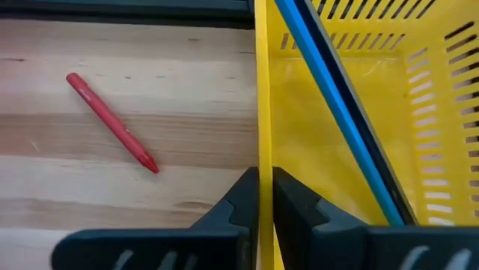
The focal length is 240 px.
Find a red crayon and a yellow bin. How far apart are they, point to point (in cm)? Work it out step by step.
Red crayon: at (75, 81), depth ≈ 15.5 cm
Yellow bin: at (406, 43), depth ≈ 14.8 cm
Difference in the image plane ≈ 21.1 cm
Depth difference = 15.5 - 14.8 = 0.7 cm
Total distance = sqrt(difference in the image plane^2 + depth difference^2) = sqrt(21.1^2 + 0.7^2) = 21.1 cm
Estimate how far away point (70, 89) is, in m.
0.161
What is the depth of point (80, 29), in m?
0.167
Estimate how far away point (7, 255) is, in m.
0.145
